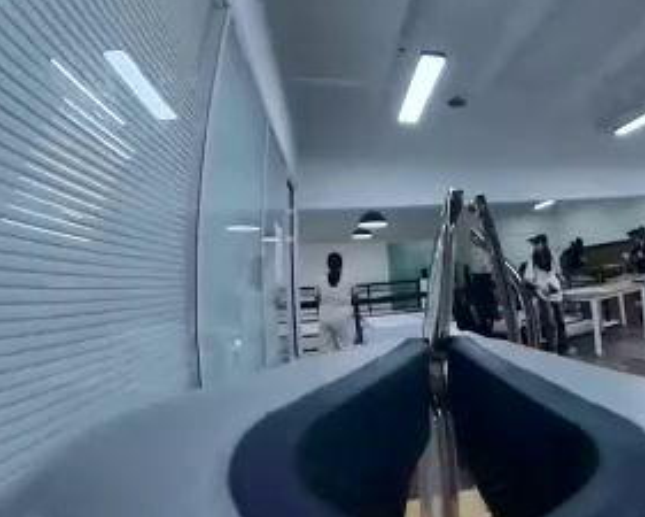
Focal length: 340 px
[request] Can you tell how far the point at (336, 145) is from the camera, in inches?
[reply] 182.0 in
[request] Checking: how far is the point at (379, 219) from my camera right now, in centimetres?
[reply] 525.5 cm
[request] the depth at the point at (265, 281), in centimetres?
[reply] 248.0 cm
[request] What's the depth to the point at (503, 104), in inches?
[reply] 168.8 in
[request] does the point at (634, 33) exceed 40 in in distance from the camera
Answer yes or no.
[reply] Yes
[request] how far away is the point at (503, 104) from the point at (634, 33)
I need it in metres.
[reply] 2.187 m
